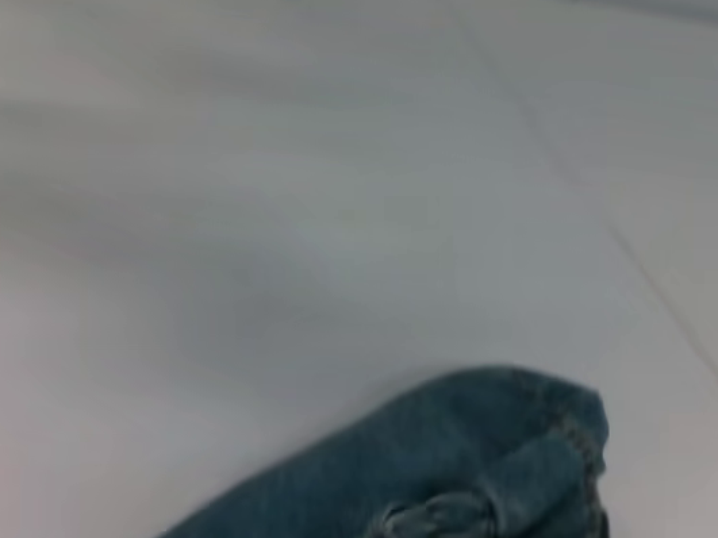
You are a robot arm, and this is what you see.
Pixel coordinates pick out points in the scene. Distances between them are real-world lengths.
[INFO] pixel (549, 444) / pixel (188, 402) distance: 17 cm.
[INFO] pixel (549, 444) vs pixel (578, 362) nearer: Pixel (549, 444).
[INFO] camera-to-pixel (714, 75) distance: 91 cm.
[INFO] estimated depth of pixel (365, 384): 41 cm.
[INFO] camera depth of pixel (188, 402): 37 cm.
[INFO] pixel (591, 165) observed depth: 67 cm.
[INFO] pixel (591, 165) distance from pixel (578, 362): 24 cm.
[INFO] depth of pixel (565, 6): 93 cm.
